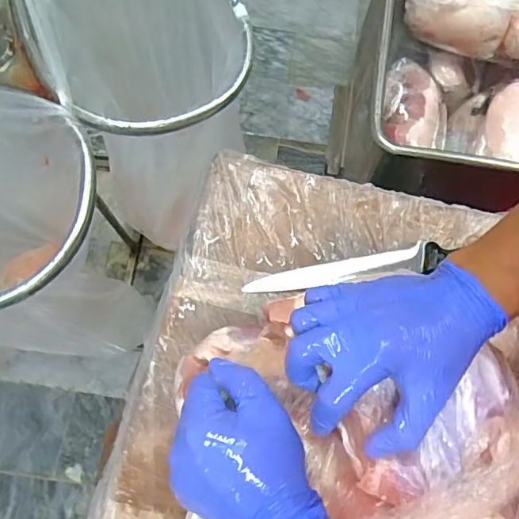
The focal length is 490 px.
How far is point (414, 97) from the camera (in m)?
0.88
